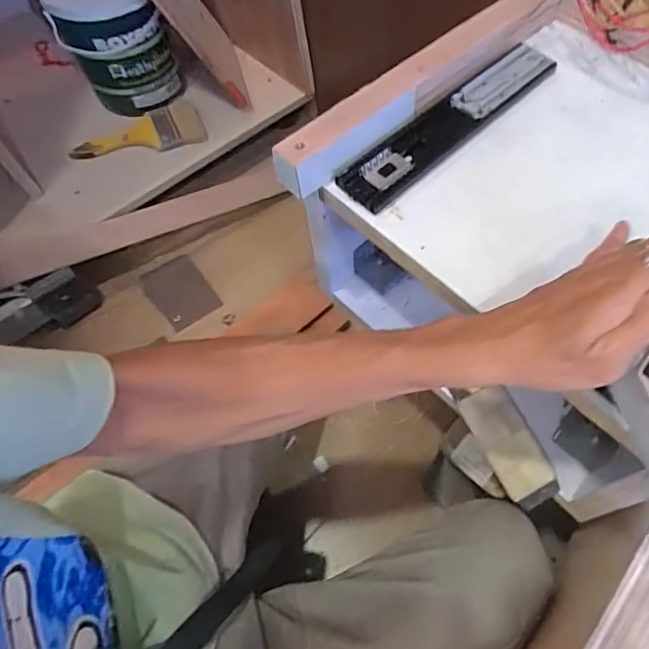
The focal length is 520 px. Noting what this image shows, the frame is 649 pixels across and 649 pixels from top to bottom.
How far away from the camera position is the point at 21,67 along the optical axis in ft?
3.679

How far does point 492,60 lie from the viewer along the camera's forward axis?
1.456ft

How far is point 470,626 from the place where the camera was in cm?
41.0

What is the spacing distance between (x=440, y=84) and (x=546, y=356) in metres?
0.277

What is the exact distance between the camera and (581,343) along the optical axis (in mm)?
262

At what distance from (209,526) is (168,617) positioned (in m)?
0.108

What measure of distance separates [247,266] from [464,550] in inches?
28.18

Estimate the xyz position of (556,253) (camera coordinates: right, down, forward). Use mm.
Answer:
(176, -54, 364)

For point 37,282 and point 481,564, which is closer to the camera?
point 481,564

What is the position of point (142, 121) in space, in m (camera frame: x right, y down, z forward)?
(-0.347, -0.401, 1.044)

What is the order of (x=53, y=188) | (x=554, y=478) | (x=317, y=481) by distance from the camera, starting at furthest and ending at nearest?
(x=53, y=188), (x=317, y=481), (x=554, y=478)

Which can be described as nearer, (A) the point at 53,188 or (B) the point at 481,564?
(B) the point at 481,564

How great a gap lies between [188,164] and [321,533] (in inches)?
26.80

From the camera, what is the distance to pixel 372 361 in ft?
1.022

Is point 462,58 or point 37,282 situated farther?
point 37,282

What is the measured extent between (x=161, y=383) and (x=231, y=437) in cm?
5.5

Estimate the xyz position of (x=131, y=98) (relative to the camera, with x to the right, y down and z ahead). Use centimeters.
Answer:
(-35.8, -43.3, 101.3)

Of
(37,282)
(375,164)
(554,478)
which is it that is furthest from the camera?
(37,282)

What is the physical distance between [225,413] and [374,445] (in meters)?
0.513

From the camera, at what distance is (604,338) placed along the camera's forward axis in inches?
10.15

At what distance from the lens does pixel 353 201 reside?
39.1 cm

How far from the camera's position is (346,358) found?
319 millimetres

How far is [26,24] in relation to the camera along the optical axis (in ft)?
3.935
